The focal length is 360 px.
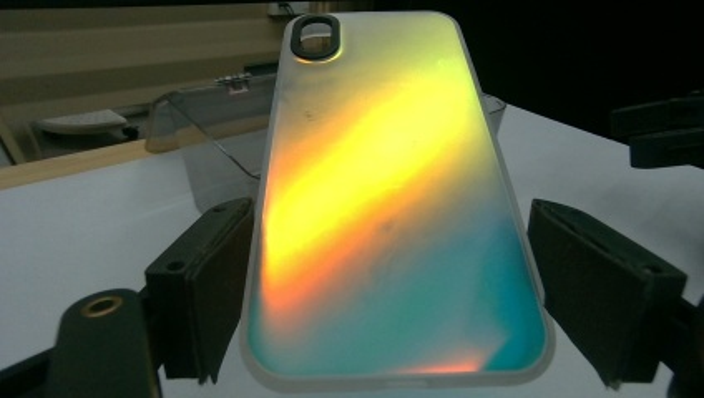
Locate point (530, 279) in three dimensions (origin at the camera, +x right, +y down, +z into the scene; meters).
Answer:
(0.042, 0.019, 0.083)

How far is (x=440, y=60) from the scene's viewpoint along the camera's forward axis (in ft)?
0.499

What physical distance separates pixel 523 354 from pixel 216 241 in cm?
6.9

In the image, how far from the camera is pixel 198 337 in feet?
0.224

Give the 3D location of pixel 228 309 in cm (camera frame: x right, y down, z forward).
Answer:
(-2.8, 2.5, 8.1)

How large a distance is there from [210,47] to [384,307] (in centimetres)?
145.5

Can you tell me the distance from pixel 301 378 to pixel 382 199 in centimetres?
4.6

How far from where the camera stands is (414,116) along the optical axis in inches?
4.81

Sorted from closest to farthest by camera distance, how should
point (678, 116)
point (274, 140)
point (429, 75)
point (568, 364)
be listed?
point (274, 140), point (429, 75), point (568, 364), point (678, 116)

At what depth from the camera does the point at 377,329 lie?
0.078 m

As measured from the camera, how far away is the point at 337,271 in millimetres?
84

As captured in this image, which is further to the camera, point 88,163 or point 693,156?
point 88,163

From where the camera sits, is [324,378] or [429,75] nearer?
[324,378]

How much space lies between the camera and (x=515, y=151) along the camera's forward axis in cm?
44.5

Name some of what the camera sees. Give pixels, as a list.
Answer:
- clear box (206, 125)

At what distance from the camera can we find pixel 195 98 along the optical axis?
0.954 feet

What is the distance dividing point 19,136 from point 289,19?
1.012m

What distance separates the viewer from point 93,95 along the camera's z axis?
1174 millimetres
